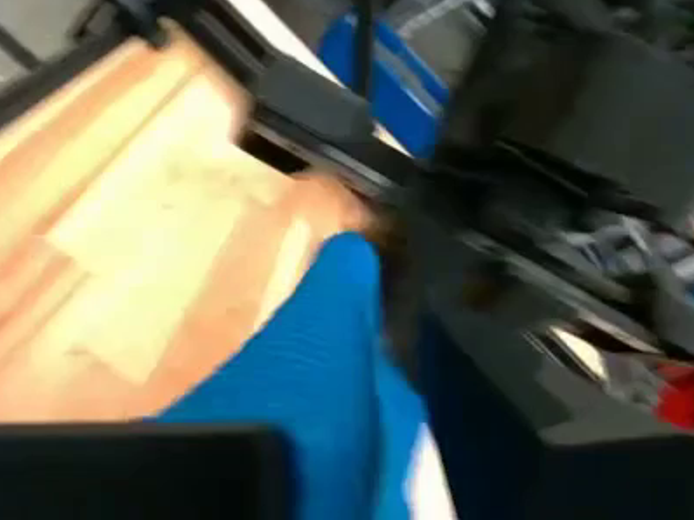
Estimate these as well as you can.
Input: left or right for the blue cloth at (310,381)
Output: left
